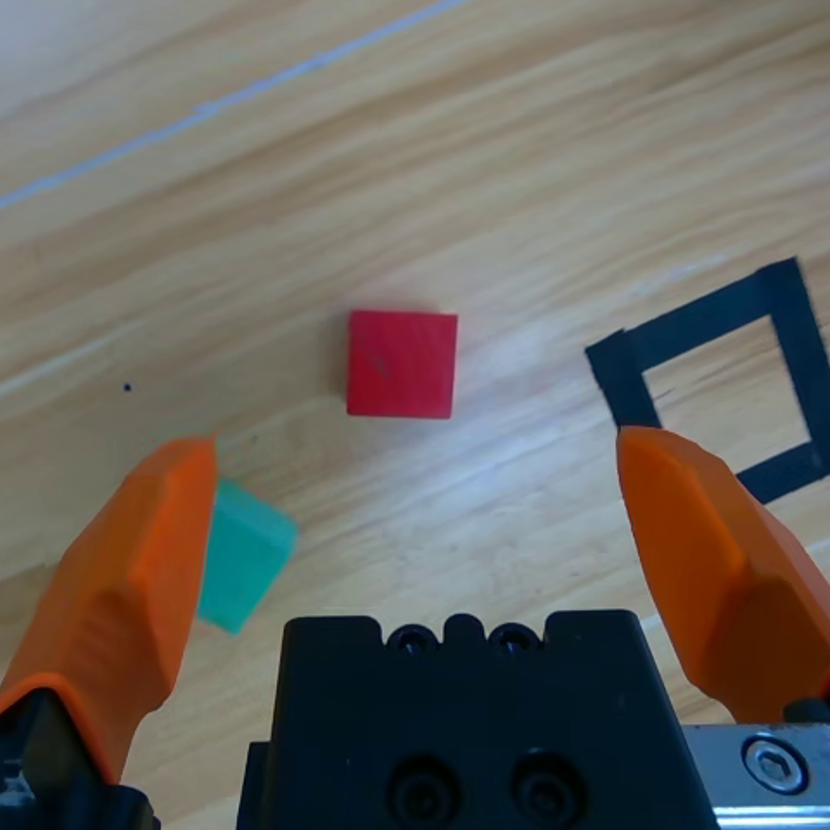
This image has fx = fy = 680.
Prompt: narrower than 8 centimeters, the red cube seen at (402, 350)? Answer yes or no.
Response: yes

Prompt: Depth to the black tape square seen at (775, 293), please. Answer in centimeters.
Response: 29.9

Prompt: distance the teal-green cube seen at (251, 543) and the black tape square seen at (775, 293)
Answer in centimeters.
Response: 25.1

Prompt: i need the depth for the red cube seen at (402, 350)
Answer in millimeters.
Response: 268

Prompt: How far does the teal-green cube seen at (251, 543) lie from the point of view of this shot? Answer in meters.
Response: 0.262

